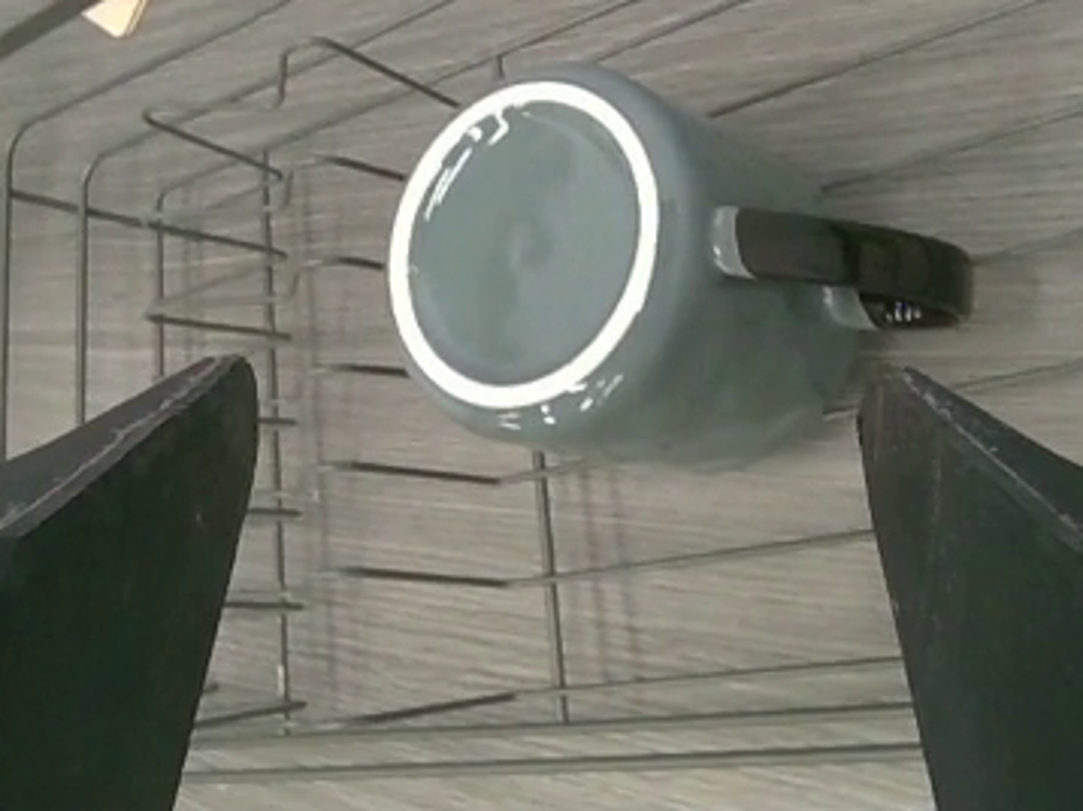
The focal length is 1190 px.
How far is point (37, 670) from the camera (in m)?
0.091
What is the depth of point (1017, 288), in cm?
30.2
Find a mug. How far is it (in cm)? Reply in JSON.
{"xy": [618, 285], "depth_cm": 23.8}
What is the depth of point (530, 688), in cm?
35.9
